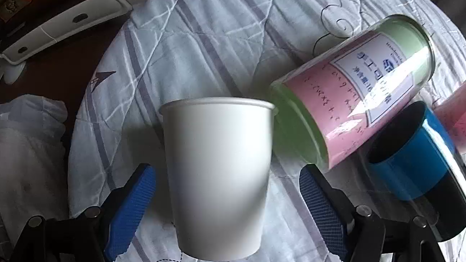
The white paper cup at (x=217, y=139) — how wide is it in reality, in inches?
About 2.2 inches
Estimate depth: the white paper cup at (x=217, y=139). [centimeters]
About 10.5 centimeters
